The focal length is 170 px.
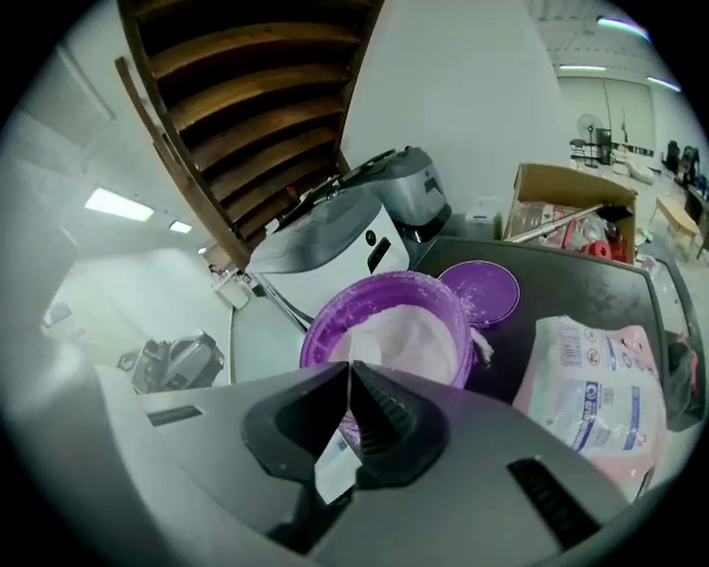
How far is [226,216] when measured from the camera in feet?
3.39

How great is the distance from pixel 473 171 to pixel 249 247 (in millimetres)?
1986

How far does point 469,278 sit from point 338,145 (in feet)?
5.67

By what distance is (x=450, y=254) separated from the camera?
40.7 cm

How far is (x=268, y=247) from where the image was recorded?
52.6 cm

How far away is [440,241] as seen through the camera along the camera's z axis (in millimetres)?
464

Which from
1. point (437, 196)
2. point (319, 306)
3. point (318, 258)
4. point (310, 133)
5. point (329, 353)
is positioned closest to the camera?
point (329, 353)

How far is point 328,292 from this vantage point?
49.2cm

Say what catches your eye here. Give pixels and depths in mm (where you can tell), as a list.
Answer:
- tub (382, 331)
- scoop handle (365, 348): 130 mm

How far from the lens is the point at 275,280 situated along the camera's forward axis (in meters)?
0.53

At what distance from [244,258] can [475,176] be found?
77.10 inches

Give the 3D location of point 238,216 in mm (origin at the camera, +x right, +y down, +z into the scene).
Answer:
(-948, -526, 1150)

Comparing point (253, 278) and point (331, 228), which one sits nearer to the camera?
point (331, 228)

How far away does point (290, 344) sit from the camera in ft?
5.63

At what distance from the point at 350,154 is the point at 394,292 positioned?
5.980ft

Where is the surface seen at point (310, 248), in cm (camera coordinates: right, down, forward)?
(-12.0, -8.7, 43.8)

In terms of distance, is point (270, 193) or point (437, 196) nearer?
point (437, 196)

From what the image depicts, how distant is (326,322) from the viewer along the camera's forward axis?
8.13 inches
